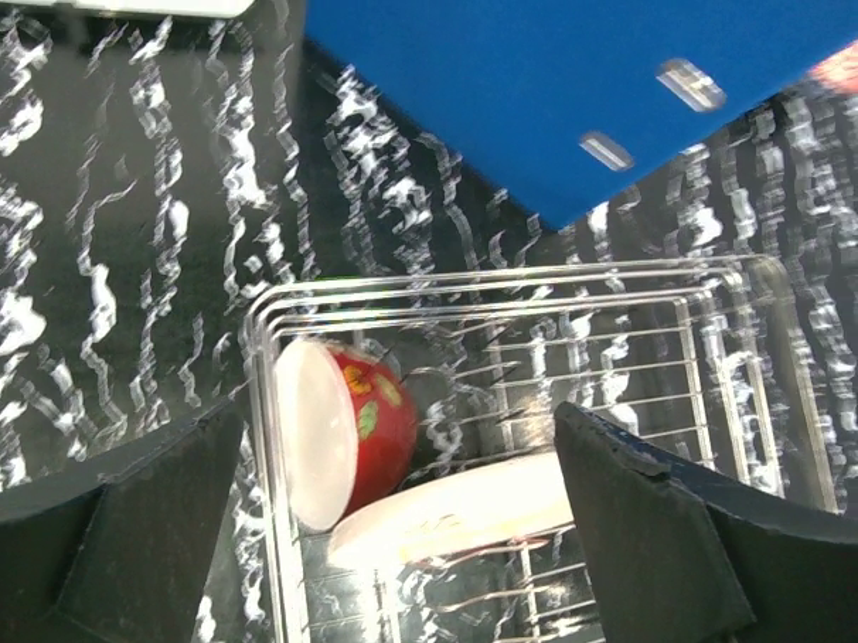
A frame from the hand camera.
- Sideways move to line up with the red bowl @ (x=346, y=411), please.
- Close to 31 mm to the left.
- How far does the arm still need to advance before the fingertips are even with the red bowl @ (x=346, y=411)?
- About 80 mm.
